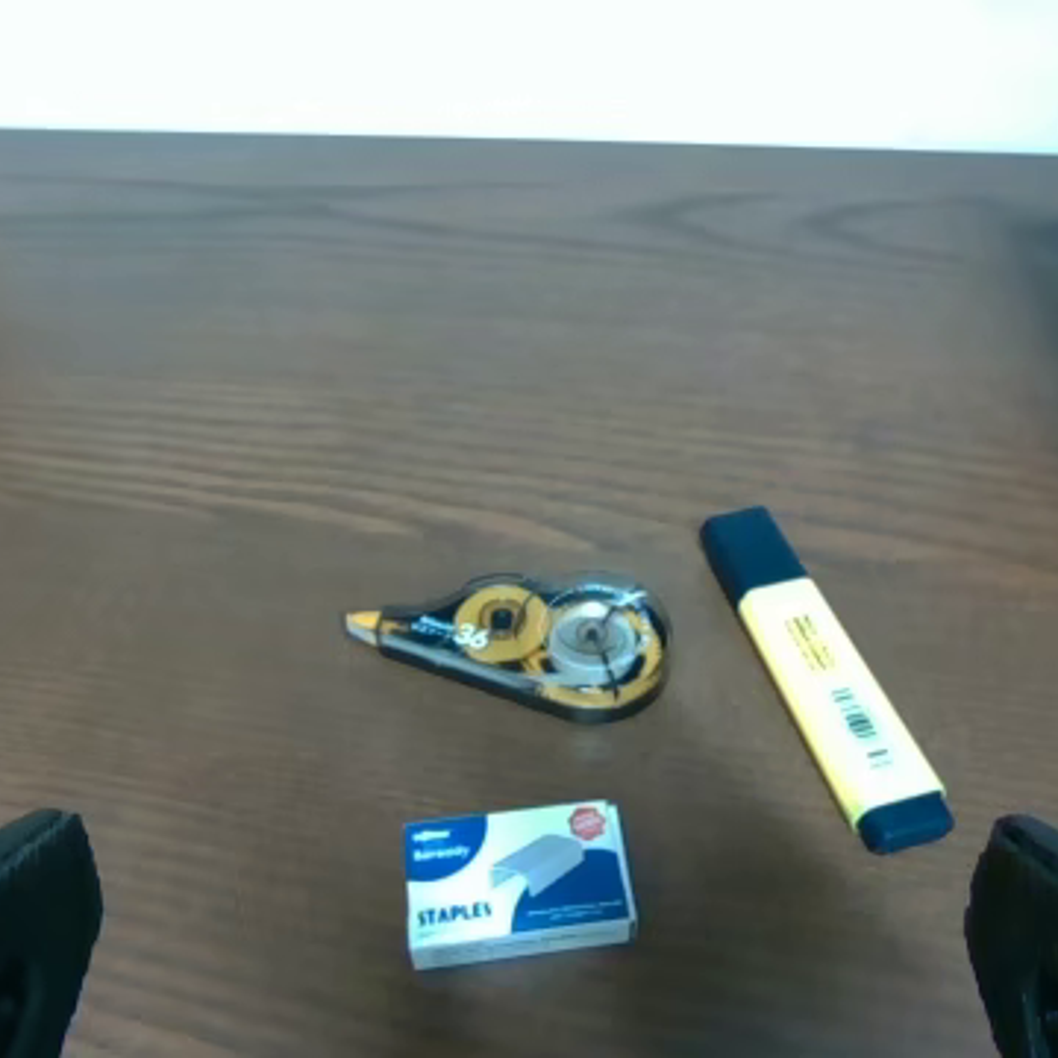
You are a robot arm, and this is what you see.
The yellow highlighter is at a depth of 24 cm.
